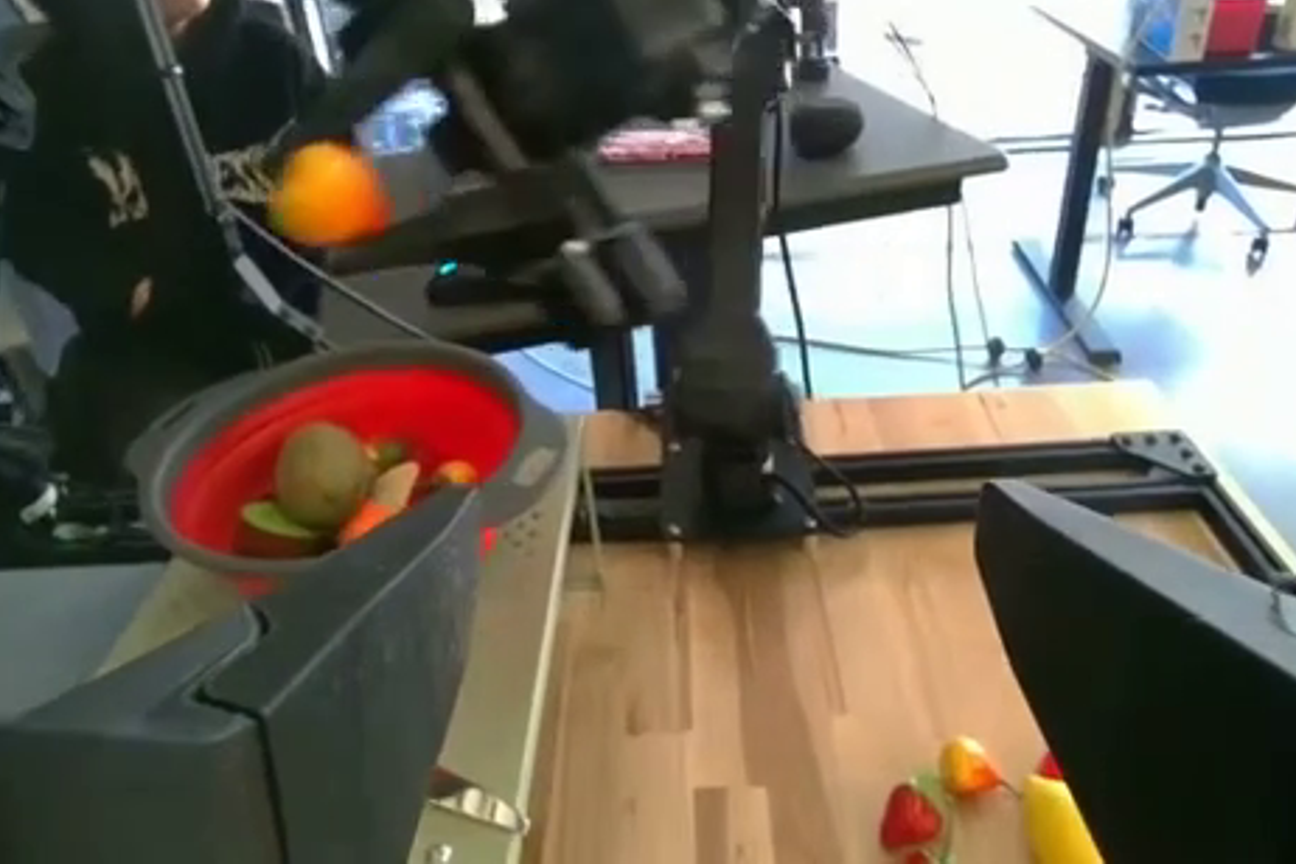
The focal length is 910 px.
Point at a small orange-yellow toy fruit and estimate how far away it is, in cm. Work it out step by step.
Position in the image: (326, 203)
Endpoints: (270, 194), (385, 194)
Size in the image = 385 - 270 = 115 px
Physical size ≈ 3.2 cm
Depth = focal length × physical size / size in the image = 910 × 3.2 / 115 = 25.3 cm
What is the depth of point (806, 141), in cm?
107.2
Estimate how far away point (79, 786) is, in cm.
4.2
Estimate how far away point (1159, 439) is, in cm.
76.5
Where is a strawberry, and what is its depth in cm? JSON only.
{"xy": [913, 817], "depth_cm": 49.6}
